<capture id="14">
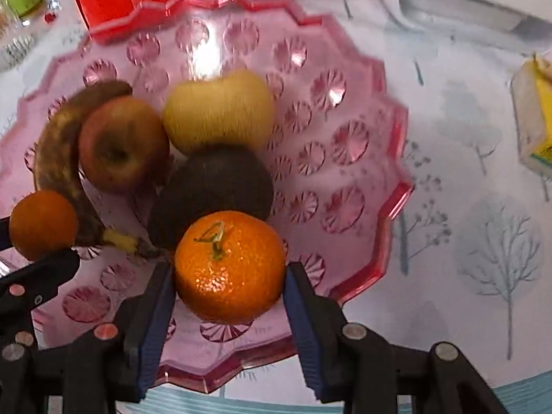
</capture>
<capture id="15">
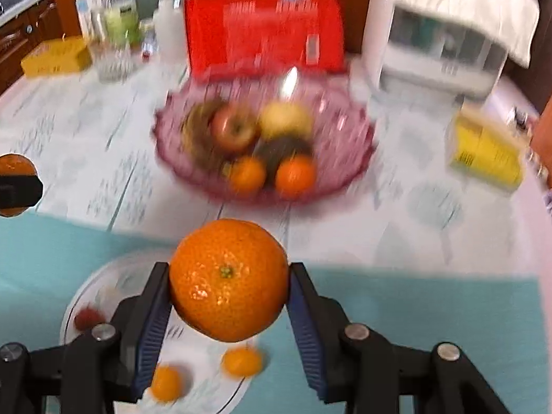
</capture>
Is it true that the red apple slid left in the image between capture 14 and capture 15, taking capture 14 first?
No
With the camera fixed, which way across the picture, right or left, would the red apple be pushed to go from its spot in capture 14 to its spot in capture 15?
Right
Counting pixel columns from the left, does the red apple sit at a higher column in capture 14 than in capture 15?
No
